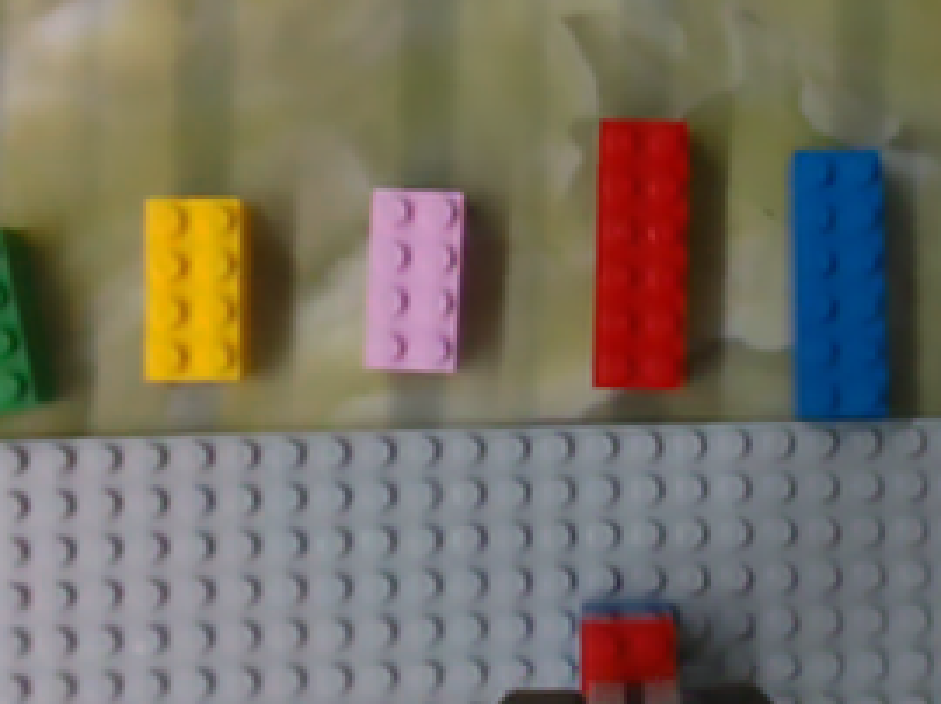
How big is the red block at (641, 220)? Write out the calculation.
True span ≈ 4.5 cm
Opposite edges: (638, 389), (644, 124)
Apparent span = √((644 - 638)² + (389 - 124)²) = 265 px
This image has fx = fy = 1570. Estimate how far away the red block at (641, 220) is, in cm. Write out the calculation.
Distance = focal length · true span / apparent span = 1570 · 4.5 / 265 = 26.7 cm
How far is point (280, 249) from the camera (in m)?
0.276
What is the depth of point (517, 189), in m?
0.279
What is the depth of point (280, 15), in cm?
27.8
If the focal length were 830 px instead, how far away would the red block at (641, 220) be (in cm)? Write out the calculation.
Distance = focal length · true span / apparent span = 830 · 4.5 / 265 = 14.1 cm
